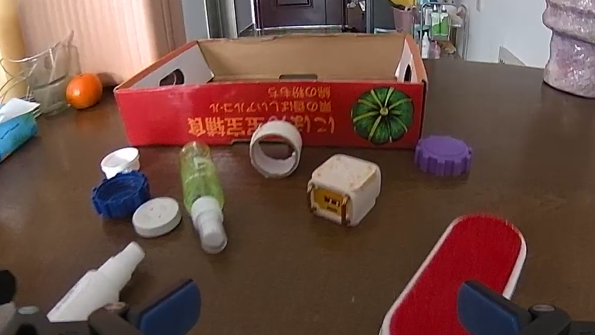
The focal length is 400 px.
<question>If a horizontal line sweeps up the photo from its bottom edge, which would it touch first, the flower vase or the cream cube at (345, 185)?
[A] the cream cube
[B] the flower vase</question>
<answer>A</answer>
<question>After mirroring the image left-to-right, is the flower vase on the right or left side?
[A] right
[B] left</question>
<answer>B</answer>
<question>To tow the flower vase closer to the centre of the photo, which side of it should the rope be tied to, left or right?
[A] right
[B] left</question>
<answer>B</answer>
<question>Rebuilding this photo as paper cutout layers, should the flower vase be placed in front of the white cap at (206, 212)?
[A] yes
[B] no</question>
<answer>B</answer>
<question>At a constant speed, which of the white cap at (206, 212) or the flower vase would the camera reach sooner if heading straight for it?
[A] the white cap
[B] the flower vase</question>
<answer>A</answer>
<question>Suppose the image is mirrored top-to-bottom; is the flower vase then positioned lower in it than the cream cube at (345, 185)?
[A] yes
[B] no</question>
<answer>A</answer>
